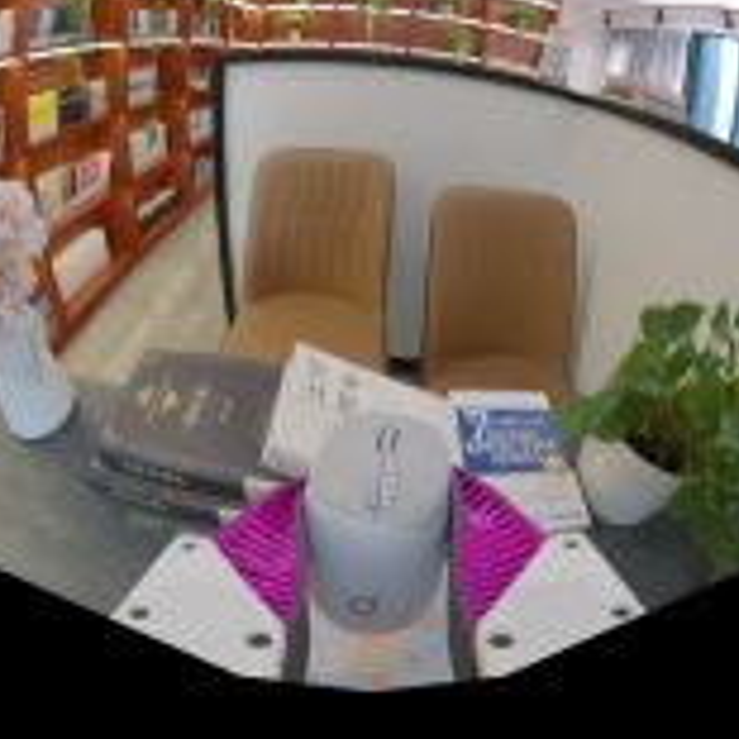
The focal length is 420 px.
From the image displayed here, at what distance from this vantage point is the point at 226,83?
991mm

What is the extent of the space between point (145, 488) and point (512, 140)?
1.27 meters

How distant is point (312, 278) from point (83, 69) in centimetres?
186.6

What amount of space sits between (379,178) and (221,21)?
3044 mm

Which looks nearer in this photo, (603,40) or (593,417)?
(593,417)

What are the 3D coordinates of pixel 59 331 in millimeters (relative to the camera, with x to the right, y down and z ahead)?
(-1484, -125, 1579)

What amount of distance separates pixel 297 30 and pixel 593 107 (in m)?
3.82

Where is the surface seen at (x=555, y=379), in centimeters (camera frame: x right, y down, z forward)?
(49.0, 3.6, 102.9)

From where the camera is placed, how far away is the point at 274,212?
1.11 m

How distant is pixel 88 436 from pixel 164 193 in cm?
270.8

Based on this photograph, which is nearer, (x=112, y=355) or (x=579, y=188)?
(x=579, y=188)

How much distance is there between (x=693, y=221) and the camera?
0.58 meters

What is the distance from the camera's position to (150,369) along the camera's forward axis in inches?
18.11

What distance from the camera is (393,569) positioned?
12.2cm

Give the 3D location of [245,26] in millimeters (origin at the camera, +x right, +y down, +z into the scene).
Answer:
(-1256, -3303, 2903)

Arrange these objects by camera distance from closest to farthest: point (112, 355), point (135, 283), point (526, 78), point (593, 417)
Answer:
point (593, 417) → point (526, 78) → point (112, 355) → point (135, 283)

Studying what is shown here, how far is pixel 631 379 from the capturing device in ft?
0.95

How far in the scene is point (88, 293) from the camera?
1803 millimetres

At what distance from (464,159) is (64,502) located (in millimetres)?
1279

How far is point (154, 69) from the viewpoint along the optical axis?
1.84 meters

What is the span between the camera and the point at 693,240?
586 mm

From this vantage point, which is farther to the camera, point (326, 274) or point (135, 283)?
point (135, 283)

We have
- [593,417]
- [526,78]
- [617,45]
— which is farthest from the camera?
[617,45]
